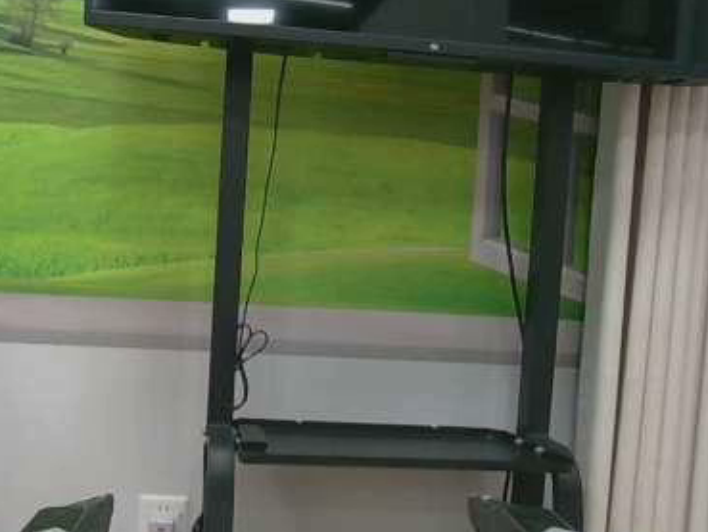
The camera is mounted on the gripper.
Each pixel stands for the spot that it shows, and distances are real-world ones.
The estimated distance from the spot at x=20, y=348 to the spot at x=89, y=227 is 23.9 cm.
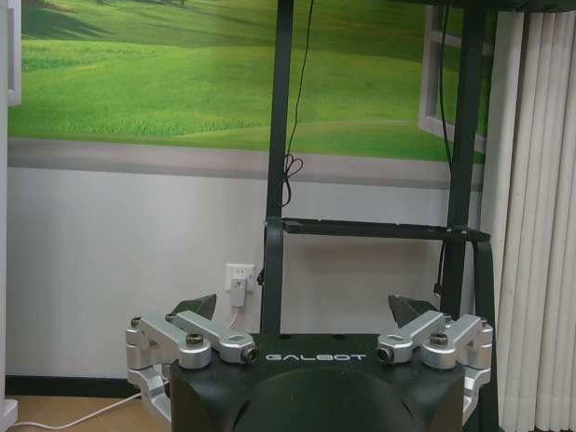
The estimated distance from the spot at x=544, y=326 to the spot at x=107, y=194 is 130.8 cm.
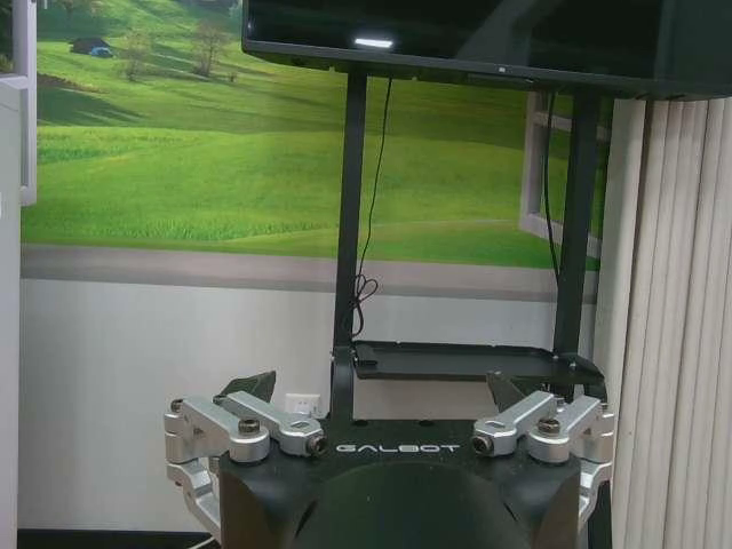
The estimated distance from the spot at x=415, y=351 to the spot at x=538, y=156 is 57.2 cm.
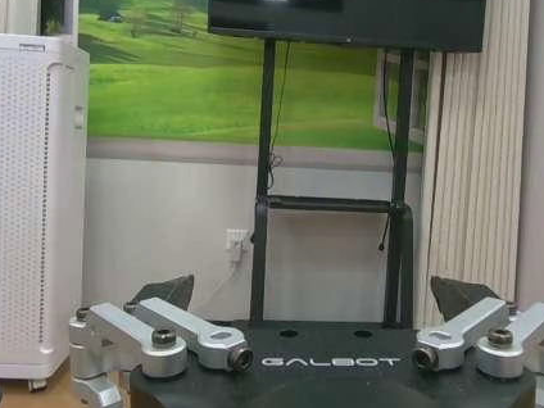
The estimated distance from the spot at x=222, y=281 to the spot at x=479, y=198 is 104.8 cm.
